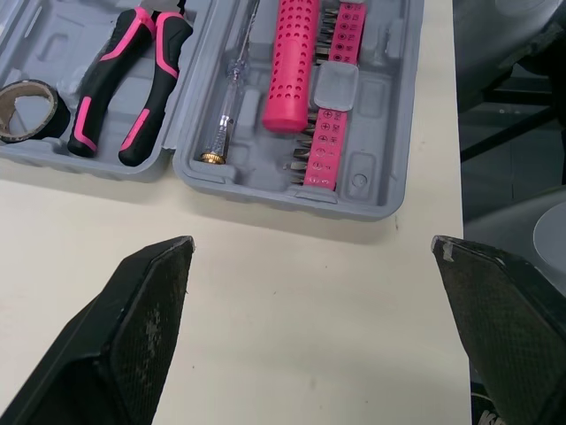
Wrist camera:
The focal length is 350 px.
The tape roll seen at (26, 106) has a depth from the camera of 201 mm.
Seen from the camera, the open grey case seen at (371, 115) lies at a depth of 200 mm.
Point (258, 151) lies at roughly 192 mm from the camera.
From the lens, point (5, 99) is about 200 mm away.
